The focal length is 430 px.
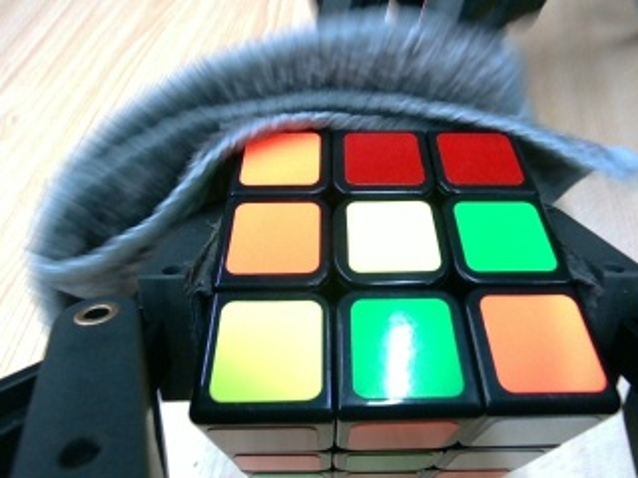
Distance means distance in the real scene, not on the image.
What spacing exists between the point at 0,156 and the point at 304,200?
0.32 metres

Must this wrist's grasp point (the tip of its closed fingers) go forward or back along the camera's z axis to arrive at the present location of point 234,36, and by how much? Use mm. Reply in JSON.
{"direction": "forward", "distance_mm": 214}

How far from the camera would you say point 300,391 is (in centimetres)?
6.3

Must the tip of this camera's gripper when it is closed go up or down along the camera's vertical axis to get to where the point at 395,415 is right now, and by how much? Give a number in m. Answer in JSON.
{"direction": "down", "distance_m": 0.023}

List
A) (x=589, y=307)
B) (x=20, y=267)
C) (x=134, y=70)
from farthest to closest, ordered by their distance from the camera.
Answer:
1. (x=134, y=70)
2. (x=20, y=267)
3. (x=589, y=307)

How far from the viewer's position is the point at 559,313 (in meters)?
0.07

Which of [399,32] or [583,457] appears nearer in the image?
[399,32]

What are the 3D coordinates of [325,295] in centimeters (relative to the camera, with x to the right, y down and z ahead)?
(0.1, 1.0, 7.3)

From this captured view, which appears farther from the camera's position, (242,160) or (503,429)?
(242,160)

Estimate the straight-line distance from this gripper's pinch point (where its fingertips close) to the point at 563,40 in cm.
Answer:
22.1

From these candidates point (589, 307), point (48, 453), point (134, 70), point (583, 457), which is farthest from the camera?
point (134, 70)

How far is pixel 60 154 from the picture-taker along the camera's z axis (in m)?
0.29

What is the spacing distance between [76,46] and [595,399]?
1.418ft

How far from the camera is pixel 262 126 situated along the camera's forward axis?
96mm

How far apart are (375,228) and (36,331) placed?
212mm

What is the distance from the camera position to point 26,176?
0.954ft

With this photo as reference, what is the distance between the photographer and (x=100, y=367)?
2.45 inches

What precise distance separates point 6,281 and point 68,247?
0.17 metres

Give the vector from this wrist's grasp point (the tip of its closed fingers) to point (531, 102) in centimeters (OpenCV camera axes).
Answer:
(9.8, -7.6, 11.5)

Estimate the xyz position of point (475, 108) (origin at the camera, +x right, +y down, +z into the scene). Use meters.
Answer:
(0.036, -0.030, 0.098)

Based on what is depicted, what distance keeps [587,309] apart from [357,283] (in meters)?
0.04

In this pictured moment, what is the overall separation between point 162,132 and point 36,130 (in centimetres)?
26.8

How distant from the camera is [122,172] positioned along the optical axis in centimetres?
11.0

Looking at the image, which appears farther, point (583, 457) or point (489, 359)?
point (583, 457)

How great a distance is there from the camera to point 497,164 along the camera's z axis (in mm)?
89

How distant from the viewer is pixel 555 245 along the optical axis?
7.6 cm

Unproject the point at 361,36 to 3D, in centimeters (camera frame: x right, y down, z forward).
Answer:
(1.0, -4.9, 10.4)
